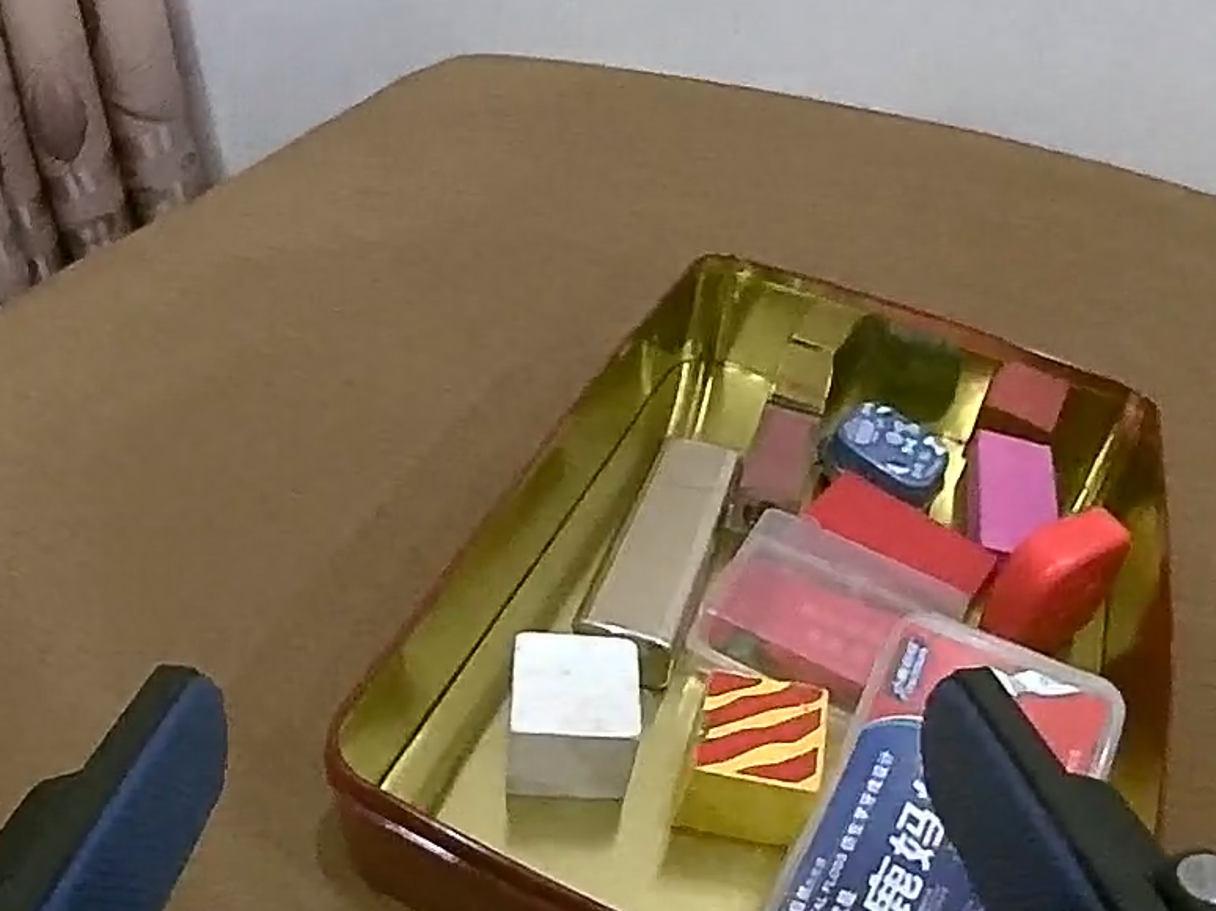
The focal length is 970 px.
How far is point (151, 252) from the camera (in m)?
0.473
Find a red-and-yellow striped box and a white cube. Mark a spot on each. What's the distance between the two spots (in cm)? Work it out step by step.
Red-and-yellow striped box: at (762, 746), depth ≈ 20.4 cm
White cube: at (574, 731), depth ≈ 21.6 cm
Offset across the image ≈ 4.2 cm
Depth offset = 21.6 - 20.4 = 1.2 cm
Distance = √(offset across the image² + depth offset²) = √(4.2² + 1.2²) = 4.4 cm
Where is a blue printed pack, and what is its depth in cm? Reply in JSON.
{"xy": [872, 896], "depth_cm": 15.9}
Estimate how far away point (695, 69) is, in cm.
68.0
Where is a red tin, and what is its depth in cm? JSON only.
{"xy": [582, 479], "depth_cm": 29.8}
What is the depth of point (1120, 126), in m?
0.562
